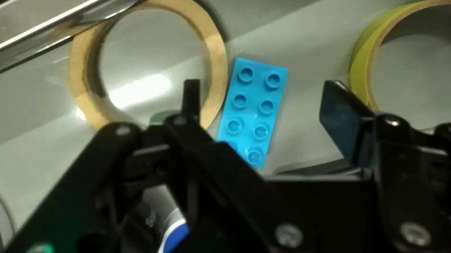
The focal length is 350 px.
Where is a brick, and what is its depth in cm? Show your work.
Position in the image: (254, 106)
Edge pixels: (223, 106), (276, 119)
Size in the image = √((276 - 223)² + (119 - 106)²) = 55 px
Real size ≈ 4.0 cm
Distance from the camera = focal length · real size / size in the image = 350 · 4.0 / 55 = 25.5 cm
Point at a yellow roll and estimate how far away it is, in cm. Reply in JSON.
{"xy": [361, 50], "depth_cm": 24.3}
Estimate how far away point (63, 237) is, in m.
0.074
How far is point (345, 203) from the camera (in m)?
0.087
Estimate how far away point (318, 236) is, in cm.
7.5
